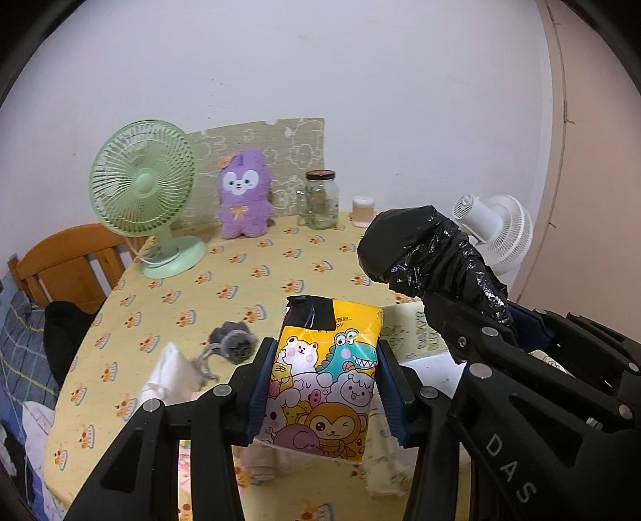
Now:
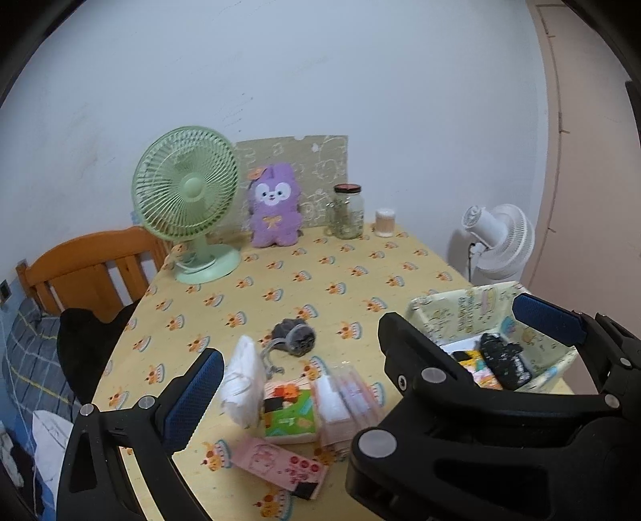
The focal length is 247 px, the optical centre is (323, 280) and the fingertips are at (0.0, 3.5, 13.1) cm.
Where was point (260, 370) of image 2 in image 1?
[186, 379]
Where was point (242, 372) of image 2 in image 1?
[159, 382]
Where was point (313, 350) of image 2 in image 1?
[251, 358]
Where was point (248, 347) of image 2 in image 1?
[172, 356]
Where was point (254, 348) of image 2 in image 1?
[180, 357]
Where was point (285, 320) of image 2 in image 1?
[226, 323]
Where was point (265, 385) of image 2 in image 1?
[193, 394]
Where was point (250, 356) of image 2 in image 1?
[172, 365]
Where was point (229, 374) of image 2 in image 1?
[145, 385]
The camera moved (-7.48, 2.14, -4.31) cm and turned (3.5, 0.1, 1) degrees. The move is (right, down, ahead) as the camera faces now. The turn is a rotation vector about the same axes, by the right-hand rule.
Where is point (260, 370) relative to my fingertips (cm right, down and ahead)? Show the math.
Same point in image 1: (186, 379)
Lens distortion: too large to triangulate
Estimated depth ~ 25.0 cm
Right of the camera ~ -6.8 cm
Down from the camera ~ 9.8 cm
Offset = (right, down, depth) - fingertips = (-6.8, 9.8, 25.0) - (0.0, 3.5, 13.1) = (-6.8, 6.3, 11.9) cm
Would the fingertips close on that exact spot? no
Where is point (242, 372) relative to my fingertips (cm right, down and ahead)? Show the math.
Same point in image 1: (159, 382)
Lens distortion: too large to triangulate
Estimated depth ~ 21.6 cm
Right of the camera ~ -7.7 cm
Down from the camera ~ 8.8 cm
Offset = (right, down, depth) - fingertips = (-7.7, 8.8, 21.6) - (0.0, 3.5, 13.1) = (-7.7, 5.3, 8.5) cm
Would the fingertips close on that exact spot? no
